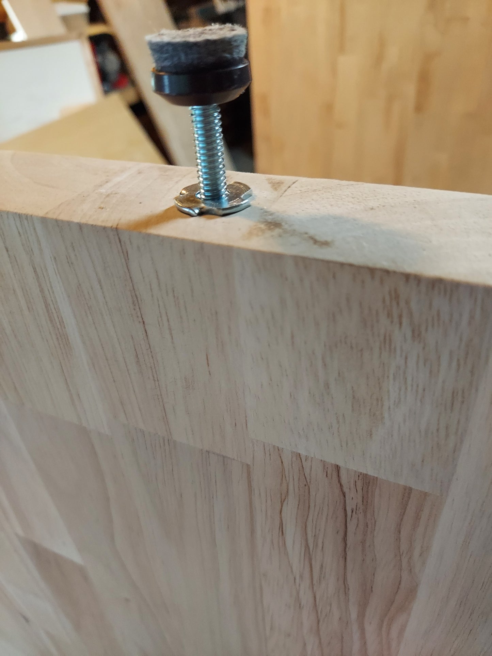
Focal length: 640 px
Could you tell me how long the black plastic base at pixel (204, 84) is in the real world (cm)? 2.2 centimeters.
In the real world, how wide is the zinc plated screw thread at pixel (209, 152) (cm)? 0.7 centimeters.
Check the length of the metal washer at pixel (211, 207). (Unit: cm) 2.0 centimeters.
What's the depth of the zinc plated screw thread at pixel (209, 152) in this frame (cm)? 16.2 centimeters.
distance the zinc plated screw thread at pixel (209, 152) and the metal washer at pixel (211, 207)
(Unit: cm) 1.4 centimeters.
